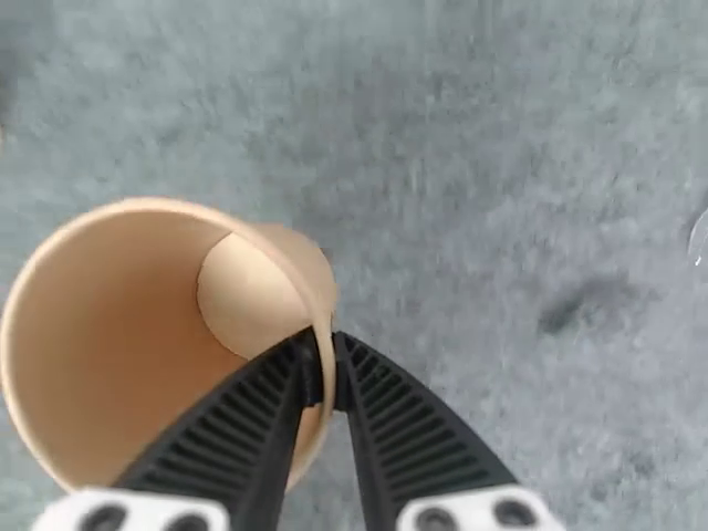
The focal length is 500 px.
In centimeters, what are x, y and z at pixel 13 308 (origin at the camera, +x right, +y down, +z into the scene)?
(-8.6, 1.0, 12.2)

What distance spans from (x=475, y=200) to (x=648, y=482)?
0.200 meters

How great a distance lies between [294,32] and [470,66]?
95mm

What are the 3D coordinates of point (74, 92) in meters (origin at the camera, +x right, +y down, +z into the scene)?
(-0.146, -0.087, 0.250)

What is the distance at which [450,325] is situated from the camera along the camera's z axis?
27.8 cm

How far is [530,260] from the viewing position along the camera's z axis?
11.07 inches

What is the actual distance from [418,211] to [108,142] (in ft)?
0.535

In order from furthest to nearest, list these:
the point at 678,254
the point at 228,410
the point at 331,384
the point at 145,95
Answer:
the point at 678,254, the point at 145,95, the point at 331,384, the point at 228,410

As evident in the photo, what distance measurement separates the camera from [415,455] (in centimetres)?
9.0

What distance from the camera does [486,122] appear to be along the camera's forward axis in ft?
0.898

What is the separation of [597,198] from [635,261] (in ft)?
0.142

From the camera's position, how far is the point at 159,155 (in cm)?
25.7

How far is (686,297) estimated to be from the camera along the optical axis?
294 millimetres

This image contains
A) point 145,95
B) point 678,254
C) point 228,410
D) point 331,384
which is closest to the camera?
point 228,410

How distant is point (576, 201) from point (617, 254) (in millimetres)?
40

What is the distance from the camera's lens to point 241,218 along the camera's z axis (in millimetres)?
262

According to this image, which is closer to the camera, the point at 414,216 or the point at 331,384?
the point at 331,384

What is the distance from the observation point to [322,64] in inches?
10.37

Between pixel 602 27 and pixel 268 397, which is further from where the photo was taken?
pixel 602 27

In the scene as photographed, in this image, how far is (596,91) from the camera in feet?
0.917

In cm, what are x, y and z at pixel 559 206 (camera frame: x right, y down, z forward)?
(10.9, -3.4, 28.1)

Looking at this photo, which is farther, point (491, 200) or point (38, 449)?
point (491, 200)

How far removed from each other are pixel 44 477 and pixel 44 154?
0.165m
